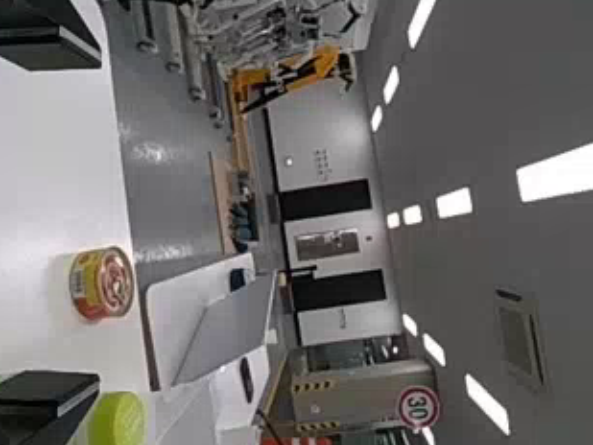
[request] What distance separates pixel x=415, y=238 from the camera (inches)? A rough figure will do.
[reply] 300 in, roughly.
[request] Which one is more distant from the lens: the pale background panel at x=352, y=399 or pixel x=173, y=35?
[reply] Farther: the pale background panel at x=352, y=399
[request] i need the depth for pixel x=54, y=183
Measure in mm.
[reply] The camera is 422 mm from pixel x=54, y=183.
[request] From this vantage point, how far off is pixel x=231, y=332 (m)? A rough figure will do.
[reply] It's about 0.96 m away.
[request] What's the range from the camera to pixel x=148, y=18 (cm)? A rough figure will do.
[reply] About 292 cm.
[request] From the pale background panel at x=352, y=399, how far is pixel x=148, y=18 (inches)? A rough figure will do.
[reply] Close to 271 in.
